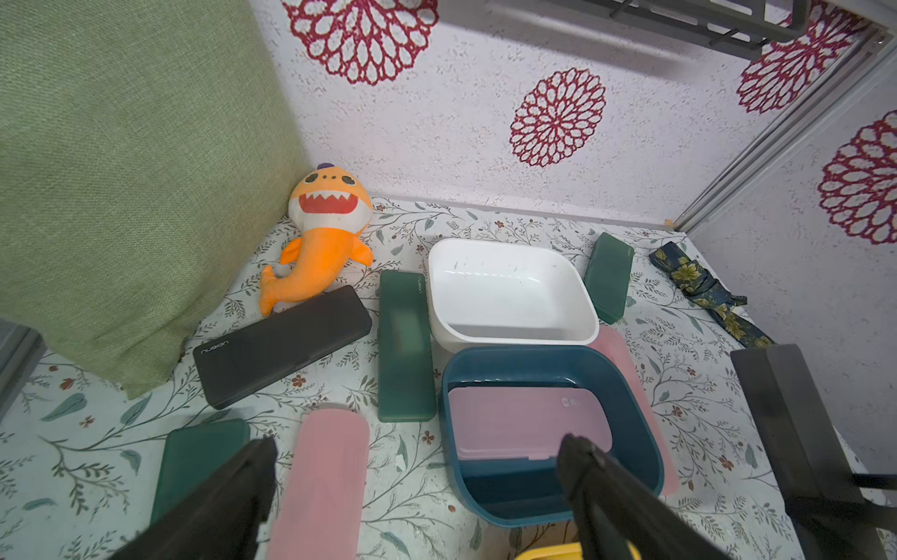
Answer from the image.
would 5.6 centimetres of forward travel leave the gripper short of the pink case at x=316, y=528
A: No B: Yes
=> B: Yes
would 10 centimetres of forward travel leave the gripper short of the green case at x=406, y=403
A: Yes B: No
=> A: Yes
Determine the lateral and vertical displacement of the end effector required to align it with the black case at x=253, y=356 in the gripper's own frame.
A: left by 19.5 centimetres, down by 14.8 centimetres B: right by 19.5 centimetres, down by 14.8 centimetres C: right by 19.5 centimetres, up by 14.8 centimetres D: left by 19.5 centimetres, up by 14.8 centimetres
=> A: left by 19.5 centimetres, down by 14.8 centimetres
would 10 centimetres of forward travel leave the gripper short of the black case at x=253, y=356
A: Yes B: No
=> A: Yes
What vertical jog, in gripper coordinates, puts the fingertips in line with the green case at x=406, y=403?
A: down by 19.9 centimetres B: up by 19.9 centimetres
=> A: down by 19.9 centimetres
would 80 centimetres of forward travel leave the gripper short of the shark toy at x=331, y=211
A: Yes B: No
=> B: No
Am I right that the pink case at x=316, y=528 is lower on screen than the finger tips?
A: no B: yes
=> B: yes
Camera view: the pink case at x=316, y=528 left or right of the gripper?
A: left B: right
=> A: left
